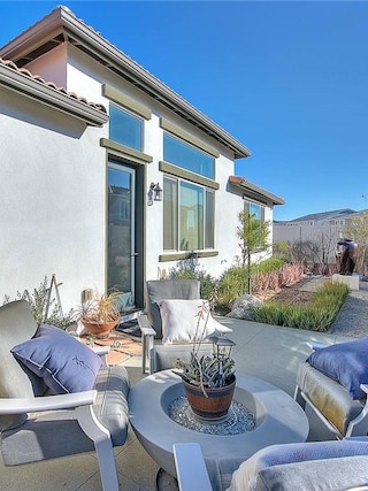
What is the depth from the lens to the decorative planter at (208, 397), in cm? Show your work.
Opposite edges: (183, 386), (235, 386)
True span across the line of sight ≈ 33.7 cm
Span in the image = 235 - 183 = 52 px
Focal length ≈ 300 px
Depth = focal length * true span / span in the image = 300 * 33.7 / 52 = 194.4 cm
